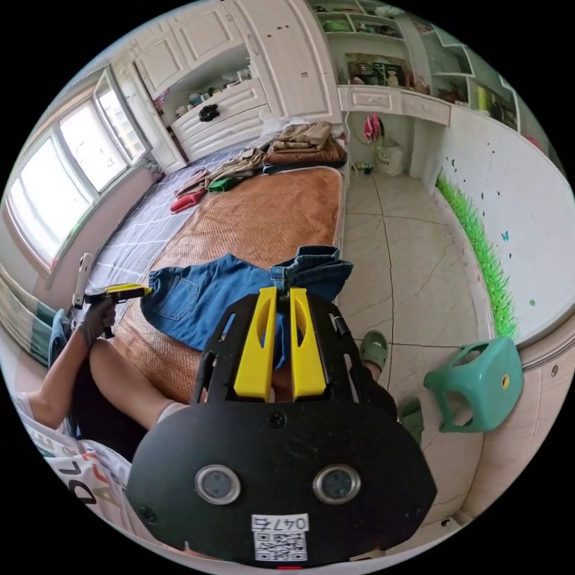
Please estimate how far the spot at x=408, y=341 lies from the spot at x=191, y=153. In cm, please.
239 centimeters
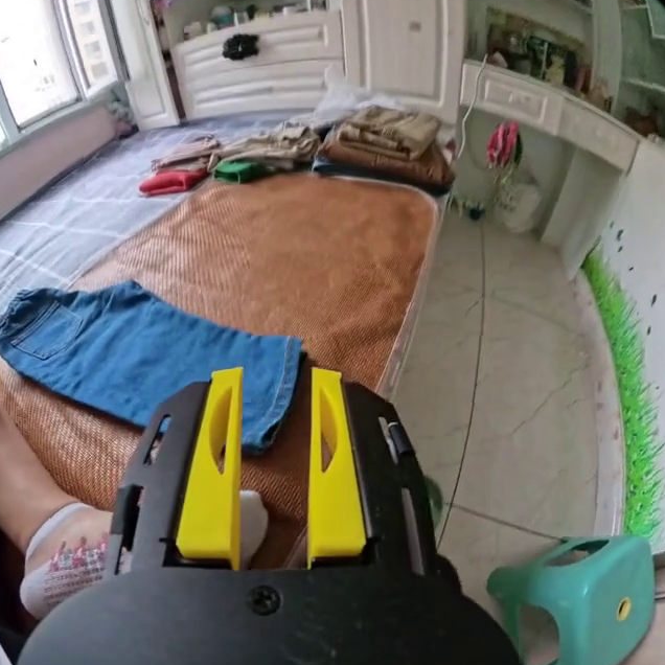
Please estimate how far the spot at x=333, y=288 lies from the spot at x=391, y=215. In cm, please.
30 centimeters
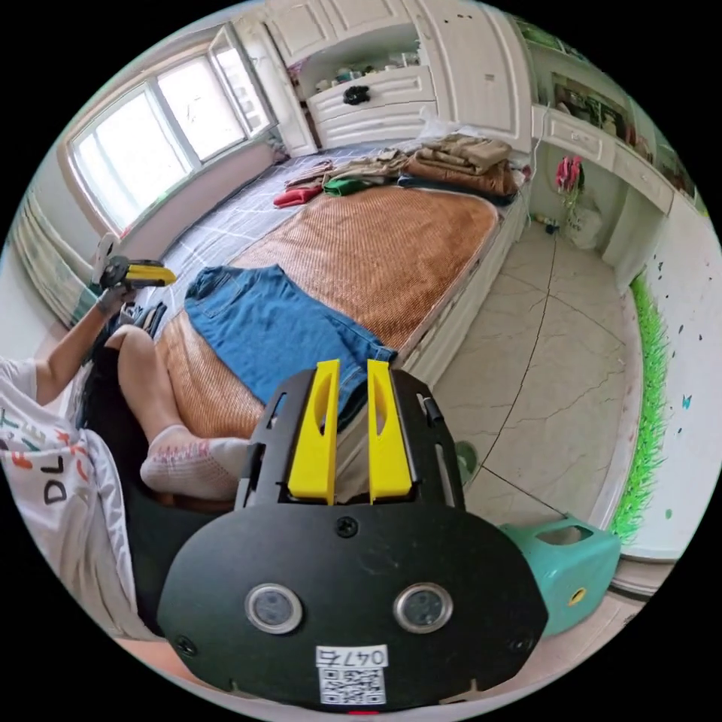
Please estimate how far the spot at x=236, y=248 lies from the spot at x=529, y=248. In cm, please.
167 centimeters
